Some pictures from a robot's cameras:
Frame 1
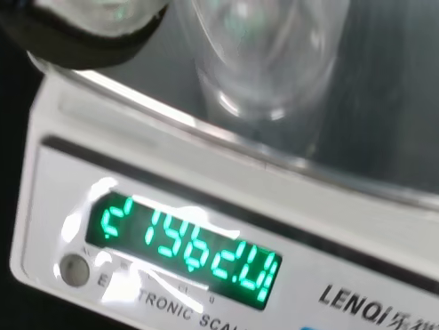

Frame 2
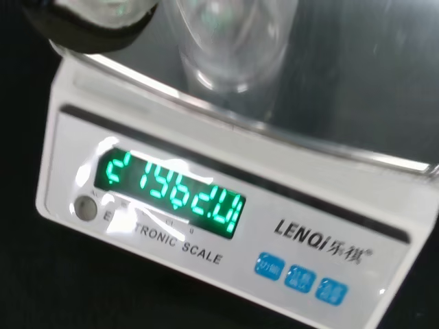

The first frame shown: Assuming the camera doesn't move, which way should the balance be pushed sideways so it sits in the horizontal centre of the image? Left.
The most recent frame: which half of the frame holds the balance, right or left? Right.
